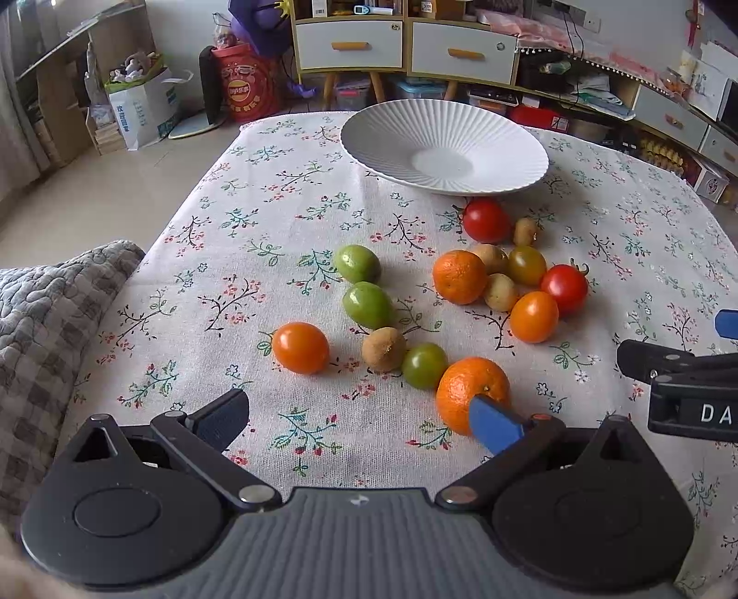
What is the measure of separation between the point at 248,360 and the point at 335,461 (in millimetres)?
88

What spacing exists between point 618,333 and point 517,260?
10.5cm

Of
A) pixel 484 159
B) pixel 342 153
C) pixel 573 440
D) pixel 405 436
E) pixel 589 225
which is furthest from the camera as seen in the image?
pixel 342 153

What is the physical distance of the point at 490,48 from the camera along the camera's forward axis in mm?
834

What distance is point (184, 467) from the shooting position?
0.070 m

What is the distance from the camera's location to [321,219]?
0.294m

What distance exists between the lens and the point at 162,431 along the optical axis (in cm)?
8.0

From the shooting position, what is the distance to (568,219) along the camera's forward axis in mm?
284

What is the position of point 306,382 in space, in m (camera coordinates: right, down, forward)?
(-0.032, 0.041, 0.206)

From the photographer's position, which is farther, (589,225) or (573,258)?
(589,225)

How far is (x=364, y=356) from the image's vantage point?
201mm

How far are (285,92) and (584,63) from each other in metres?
1.197

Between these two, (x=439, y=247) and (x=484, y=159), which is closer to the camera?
(x=439, y=247)

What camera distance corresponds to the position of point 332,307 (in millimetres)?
240

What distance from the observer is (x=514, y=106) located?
1.011m

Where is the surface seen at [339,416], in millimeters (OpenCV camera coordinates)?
(-11, 58, 193)

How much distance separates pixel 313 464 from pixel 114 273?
25.1cm

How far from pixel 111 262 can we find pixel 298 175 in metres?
0.211

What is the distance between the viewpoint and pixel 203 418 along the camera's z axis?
0.345ft

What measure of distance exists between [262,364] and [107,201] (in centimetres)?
124.1

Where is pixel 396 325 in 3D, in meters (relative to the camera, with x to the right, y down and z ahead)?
(0.025, 0.007, 0.228)

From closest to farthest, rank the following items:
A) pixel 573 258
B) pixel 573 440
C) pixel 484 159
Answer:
pixel 573 440 < pixel 573 258 < pixel 484 159
